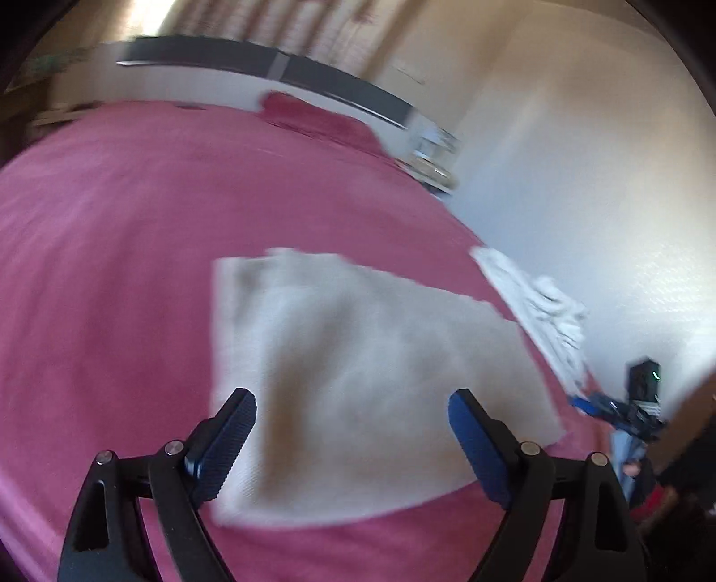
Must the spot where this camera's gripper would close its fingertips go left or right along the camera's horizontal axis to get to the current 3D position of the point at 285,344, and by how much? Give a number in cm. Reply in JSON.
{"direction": "left", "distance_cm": 5.4}

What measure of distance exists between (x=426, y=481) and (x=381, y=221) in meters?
0.509

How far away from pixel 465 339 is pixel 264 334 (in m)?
0.244

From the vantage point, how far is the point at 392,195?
0.774 metres

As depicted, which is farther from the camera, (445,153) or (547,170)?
(445,153)

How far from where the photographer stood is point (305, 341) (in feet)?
0.763

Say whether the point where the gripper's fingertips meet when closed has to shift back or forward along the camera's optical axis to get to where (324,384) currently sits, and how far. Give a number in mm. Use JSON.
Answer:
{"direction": "forward", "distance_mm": 85}

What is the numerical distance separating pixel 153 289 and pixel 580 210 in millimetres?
1710

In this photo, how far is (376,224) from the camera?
0.551 meters

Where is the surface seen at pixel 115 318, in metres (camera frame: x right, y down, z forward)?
(-0.207, 0.003, 0.178)

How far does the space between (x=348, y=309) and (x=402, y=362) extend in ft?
0.241

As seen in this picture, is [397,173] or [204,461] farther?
[397,173]

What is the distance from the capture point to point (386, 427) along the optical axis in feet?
0.699

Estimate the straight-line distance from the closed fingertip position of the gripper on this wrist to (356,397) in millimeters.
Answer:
96

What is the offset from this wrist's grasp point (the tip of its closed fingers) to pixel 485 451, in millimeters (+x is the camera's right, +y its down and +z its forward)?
(45, 11, -53)

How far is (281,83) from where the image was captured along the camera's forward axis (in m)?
1.149

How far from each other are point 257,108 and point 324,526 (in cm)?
178.3

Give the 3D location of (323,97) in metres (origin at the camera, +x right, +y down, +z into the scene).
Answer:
(-0.170, -1.308, 1.294)

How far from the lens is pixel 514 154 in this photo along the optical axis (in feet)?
4.425

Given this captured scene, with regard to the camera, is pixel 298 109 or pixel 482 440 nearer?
pixel 482 440

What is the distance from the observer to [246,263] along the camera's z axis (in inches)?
10.56

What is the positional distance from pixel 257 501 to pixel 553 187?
1789 mm

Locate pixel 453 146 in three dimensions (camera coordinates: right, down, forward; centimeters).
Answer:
(77.2, -127.8, 172.2)

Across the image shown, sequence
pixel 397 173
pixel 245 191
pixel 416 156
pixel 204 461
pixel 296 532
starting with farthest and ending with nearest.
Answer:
1. pixel 416 156
2. pixel 397 173
3. pixel 245 191
4. pixel 296 532
5. pixel 204 461

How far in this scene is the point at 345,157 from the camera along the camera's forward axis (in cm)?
91.2

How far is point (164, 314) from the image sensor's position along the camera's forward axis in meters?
0.207

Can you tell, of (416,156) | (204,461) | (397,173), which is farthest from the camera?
(416,156)
